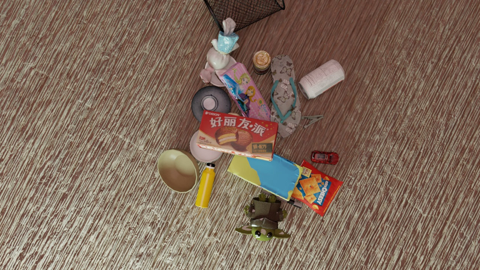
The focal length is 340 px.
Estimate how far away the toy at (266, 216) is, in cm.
110.9
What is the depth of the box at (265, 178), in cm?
110.5
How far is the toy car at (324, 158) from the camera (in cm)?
112.9
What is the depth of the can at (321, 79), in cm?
111.4
